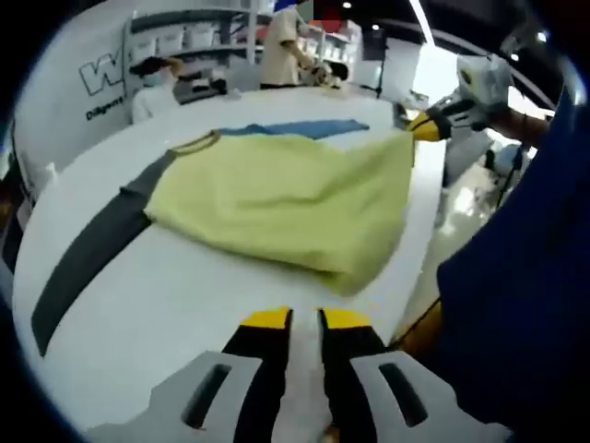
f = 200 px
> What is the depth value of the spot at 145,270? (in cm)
15.0 centimetres.
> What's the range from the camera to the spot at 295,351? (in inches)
4.8 inches.
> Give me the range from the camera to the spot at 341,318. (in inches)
3.7 inches.
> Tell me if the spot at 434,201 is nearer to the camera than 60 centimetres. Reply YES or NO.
YES.
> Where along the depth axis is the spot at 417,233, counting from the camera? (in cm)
22.1 centimetres.
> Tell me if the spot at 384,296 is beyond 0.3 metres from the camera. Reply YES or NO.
NO.
